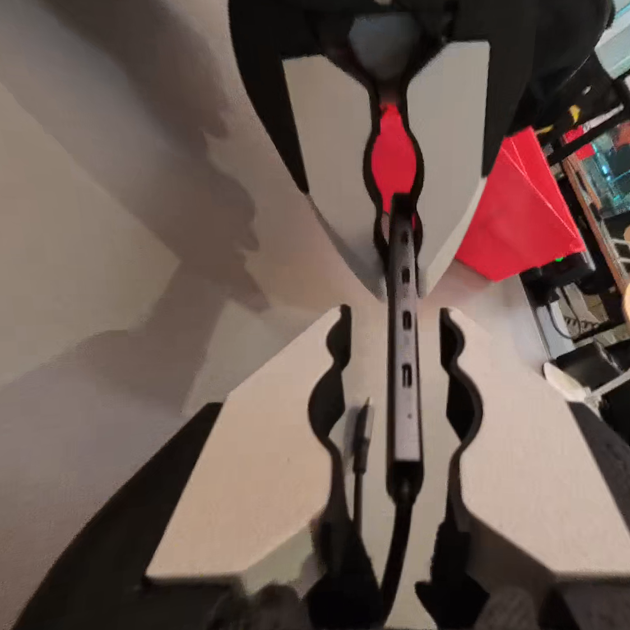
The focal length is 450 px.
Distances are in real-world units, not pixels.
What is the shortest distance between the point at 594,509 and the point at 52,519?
137mm

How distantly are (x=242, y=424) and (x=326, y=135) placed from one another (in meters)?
0.108

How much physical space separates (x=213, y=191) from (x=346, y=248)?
0.305ft

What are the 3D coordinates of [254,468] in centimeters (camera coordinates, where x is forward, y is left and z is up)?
(8.0, 1.0, -2.7)

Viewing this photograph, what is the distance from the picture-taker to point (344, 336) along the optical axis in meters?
0.124

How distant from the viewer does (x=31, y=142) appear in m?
0.187

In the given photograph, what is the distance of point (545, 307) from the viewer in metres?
0.640

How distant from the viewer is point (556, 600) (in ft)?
0.175

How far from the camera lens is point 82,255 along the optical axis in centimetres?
17.9

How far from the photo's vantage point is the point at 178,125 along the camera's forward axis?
0.807 feet

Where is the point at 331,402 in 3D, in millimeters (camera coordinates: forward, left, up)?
(102, -5, -20)

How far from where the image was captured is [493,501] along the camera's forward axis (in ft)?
0.216

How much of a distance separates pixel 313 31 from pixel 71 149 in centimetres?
10.4

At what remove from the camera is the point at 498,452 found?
7.5 cm

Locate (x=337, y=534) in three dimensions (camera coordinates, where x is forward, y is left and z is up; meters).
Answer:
(0.073, -0.004, -0.037)

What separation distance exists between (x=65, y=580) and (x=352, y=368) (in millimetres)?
195

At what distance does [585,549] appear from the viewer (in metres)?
0.056
